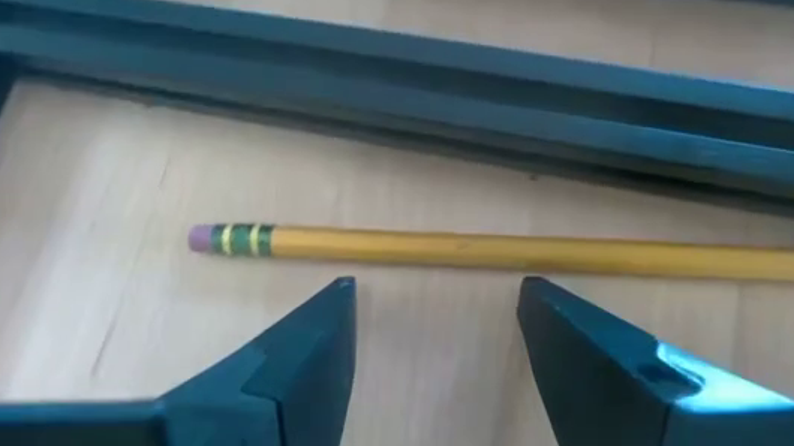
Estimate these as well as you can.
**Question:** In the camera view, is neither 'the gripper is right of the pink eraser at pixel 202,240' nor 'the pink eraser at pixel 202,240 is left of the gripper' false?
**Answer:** Yes.

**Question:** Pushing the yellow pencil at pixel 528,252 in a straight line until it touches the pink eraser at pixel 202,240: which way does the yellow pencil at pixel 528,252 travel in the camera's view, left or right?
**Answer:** Left.

